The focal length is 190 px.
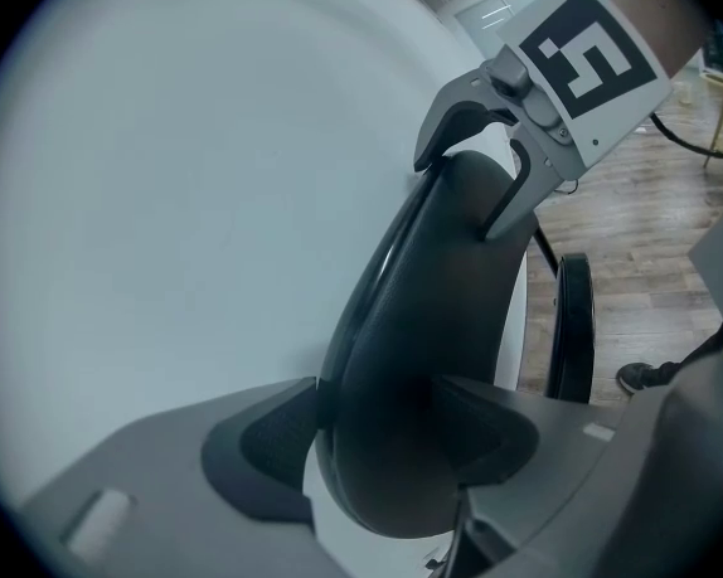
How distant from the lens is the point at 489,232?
129 mm

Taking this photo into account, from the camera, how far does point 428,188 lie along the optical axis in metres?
0.12

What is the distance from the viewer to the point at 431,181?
0.13m

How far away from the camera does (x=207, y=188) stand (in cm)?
9.7

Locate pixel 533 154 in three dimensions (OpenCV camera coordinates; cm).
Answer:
(11.5, -9.2, 8.3)

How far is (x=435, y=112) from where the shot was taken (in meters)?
0.12

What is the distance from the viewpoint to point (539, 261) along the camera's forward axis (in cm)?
84.0

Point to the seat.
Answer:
[572,328]

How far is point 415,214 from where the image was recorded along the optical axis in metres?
0.12

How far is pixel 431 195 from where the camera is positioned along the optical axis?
0.12 m
